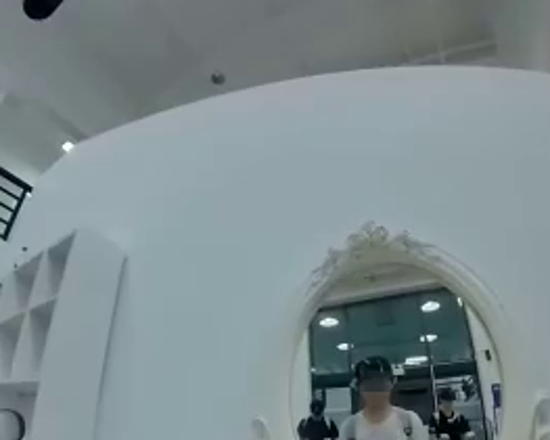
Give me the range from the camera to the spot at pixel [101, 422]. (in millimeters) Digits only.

842

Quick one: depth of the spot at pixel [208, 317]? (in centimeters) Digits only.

90.2

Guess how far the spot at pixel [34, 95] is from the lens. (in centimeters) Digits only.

395.0

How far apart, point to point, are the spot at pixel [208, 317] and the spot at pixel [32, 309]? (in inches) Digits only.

30.6

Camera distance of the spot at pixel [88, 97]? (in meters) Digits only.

4.331

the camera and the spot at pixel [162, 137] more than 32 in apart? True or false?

true

